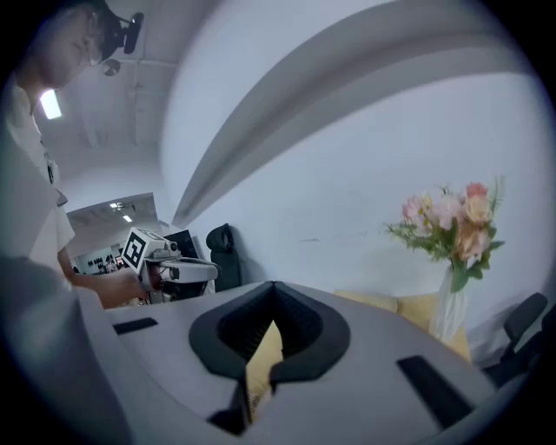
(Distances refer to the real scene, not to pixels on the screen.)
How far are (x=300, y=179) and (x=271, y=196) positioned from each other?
0.523 ft

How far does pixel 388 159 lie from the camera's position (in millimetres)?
269

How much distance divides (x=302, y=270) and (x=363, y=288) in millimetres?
253

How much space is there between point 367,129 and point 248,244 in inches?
29.79

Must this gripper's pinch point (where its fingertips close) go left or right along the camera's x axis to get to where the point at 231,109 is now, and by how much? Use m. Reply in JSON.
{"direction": "left", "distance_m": 0.148}

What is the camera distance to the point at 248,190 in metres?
0.657

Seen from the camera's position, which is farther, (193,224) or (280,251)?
(193,224)

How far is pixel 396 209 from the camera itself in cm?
28.6

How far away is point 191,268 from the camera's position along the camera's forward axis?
0.193 m

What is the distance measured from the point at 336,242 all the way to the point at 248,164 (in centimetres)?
52.0

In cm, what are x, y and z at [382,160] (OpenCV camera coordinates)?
(28.3, -16.2, 28.0)

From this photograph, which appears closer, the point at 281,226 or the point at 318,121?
the point at 318,121

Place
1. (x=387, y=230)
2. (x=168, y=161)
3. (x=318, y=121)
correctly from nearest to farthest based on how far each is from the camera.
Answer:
1. (x=387, y=230)
2. (x=318, y=121)
3. (x=168, y=161)

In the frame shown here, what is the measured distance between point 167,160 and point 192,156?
46.88 inches

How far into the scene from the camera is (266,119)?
455mm

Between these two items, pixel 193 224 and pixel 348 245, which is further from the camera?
pixel 193 224

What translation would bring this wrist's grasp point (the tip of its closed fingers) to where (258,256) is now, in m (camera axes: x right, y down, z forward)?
(-0.104, 0.157, 0.627)

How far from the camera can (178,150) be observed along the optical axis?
2.816 feet

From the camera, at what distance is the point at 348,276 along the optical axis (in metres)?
0.416

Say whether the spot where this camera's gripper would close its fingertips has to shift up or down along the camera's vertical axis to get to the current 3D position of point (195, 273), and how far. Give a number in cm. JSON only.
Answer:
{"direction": "down", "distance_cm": 3.8}

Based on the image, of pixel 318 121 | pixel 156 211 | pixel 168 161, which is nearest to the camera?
pixel 318 121

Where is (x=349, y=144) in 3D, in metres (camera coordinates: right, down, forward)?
(0.209, -0.220, 0.324)

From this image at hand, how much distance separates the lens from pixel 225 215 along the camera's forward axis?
877 mm

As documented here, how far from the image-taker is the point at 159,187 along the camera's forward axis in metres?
2.016

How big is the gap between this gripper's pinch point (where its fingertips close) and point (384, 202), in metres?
0.375

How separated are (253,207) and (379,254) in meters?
0.569

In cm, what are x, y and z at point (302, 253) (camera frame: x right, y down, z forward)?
(10.3, 13.7, 52.8)
